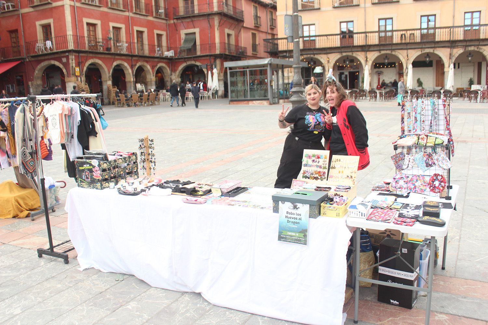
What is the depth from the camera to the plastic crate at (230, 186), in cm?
335.4
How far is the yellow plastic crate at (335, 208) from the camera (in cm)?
265.8
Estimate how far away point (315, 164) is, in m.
3.39
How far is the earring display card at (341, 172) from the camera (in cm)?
322.5
